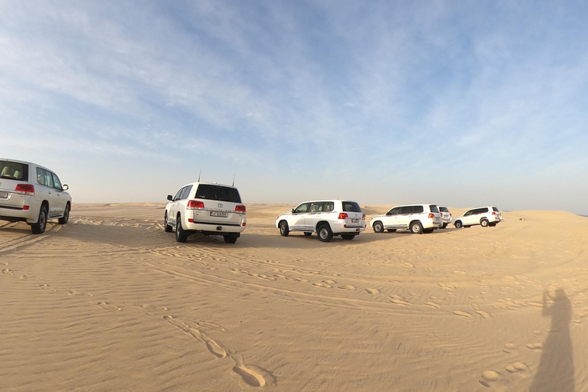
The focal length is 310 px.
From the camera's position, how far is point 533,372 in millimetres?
3168

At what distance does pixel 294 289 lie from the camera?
5.49 meters

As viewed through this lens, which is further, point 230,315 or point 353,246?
point 353,246

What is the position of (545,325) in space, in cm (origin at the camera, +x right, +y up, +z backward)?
(366, -188, -451)

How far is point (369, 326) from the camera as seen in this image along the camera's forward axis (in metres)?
4.04

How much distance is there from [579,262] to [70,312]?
12.6m

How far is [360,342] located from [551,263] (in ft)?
29.1

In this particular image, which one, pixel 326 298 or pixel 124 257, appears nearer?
pixel 326 298

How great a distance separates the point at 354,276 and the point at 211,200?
504 cm

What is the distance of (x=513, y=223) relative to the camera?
22781 millimetres

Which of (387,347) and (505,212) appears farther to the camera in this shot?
(505,212)

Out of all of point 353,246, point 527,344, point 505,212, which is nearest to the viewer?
point 527,344

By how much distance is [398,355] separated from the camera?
10.8ft

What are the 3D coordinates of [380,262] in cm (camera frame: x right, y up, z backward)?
(241, -188, -867)

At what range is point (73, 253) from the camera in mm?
7266

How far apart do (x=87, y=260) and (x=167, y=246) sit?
2.77 metres

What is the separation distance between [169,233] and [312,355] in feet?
34.8

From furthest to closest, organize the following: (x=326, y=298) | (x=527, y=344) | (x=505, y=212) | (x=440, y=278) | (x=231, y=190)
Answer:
(x=505, y=212) → (x=231, y=190) → (x=440, y=278) → (x=326, y=298) → (x=527, y=344)

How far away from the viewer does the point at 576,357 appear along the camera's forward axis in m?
3.56

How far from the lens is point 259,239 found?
519 inches

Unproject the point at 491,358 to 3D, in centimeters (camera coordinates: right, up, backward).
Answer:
(218, -180, -342)

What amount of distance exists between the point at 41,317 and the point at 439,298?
5.91 meters

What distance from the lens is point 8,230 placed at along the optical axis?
9.74 metres
